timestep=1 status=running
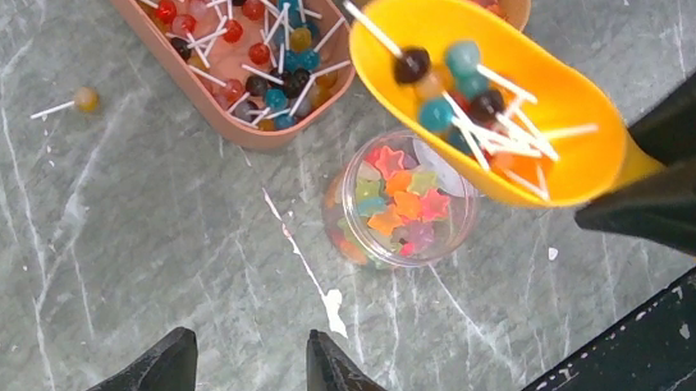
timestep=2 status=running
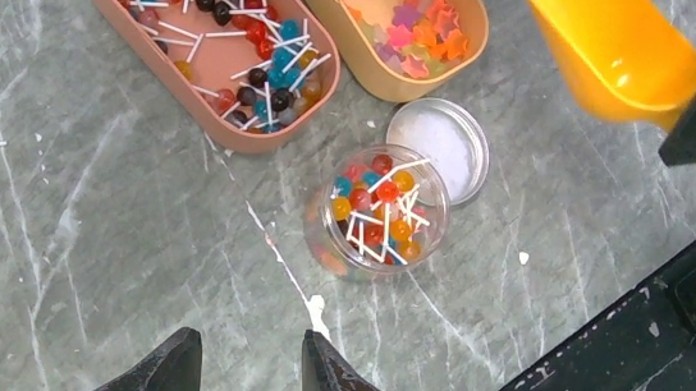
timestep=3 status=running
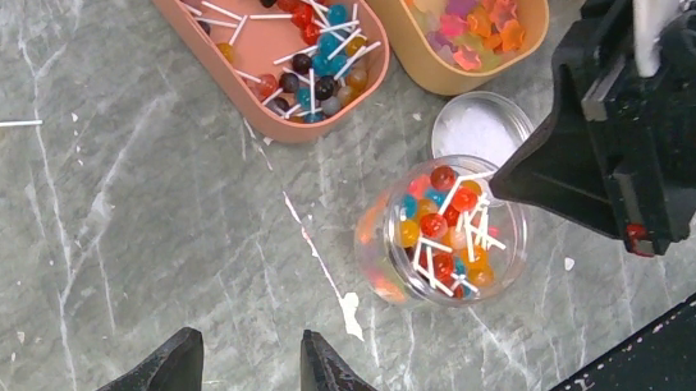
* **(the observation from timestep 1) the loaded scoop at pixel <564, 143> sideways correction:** 13 cm to the right
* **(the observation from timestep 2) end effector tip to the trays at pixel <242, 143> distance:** 25 cm
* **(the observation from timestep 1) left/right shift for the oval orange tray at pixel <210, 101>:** 3 cm to the left
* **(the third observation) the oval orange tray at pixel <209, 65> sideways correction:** 4 cm to the left
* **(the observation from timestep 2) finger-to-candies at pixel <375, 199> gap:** 23 cm
